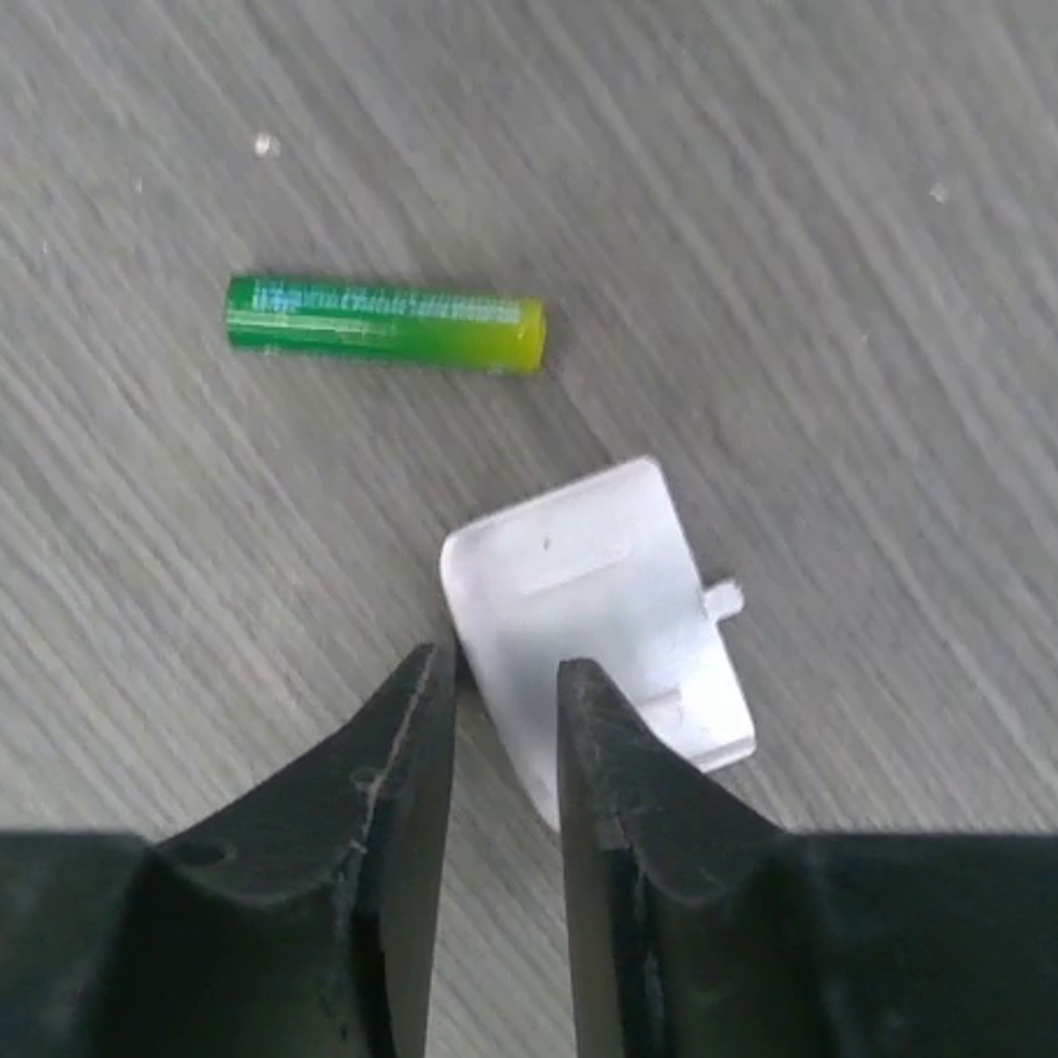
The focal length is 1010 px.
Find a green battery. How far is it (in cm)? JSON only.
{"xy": [307, 314], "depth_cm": 13.4}
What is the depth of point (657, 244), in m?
0.142
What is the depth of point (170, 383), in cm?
14.4
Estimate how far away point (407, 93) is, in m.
0.137
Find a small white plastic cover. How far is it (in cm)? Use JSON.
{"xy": [567, 574], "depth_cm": 14.9}
